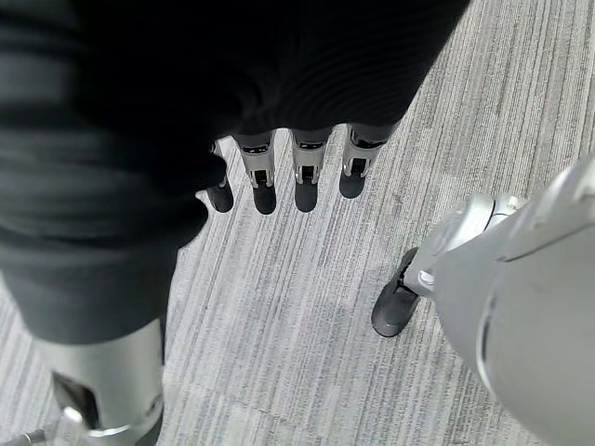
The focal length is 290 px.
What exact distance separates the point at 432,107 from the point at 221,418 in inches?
32.04

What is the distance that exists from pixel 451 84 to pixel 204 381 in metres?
0.842

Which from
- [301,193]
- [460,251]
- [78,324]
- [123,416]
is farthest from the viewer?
[460,251]

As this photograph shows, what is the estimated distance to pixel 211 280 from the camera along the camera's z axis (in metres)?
0.672

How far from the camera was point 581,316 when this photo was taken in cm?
12.0

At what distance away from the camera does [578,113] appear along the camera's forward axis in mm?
584

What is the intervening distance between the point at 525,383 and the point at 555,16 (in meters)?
0.854

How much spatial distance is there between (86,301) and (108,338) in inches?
0.65

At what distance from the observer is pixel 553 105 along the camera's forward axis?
23.36 inches

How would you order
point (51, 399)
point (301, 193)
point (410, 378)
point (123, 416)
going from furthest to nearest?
point (51, 399) → point (410, 378) → point (301, 193) → point (123, 416)

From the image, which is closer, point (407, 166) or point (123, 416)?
point (123, 416)

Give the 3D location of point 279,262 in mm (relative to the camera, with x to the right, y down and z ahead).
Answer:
(-6, 55, 646)

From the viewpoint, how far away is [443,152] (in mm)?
615

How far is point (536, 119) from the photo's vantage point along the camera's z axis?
1.959ft

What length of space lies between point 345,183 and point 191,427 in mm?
698

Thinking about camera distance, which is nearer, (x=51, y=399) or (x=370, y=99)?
(x=370, y=99)

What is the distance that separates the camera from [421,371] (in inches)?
22.77

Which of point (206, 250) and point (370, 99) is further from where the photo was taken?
point (206, 250)

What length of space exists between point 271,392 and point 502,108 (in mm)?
769

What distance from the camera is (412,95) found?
9.9cm

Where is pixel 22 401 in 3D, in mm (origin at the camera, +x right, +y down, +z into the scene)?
(-660, 418, 743)

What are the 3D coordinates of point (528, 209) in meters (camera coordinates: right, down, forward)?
(0.144, -0.017, 0.172)

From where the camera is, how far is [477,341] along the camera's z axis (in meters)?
0.197
